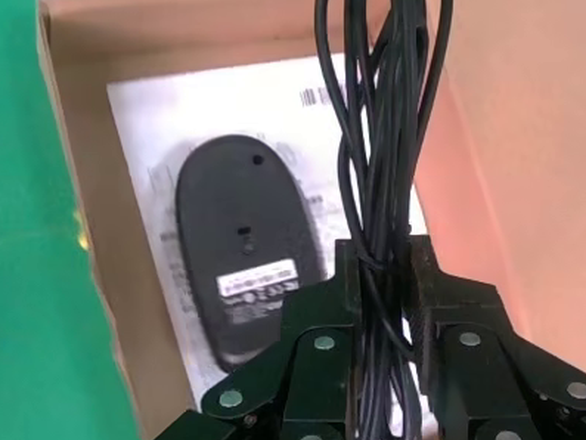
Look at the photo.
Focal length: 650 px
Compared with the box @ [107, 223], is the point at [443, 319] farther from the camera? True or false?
False.
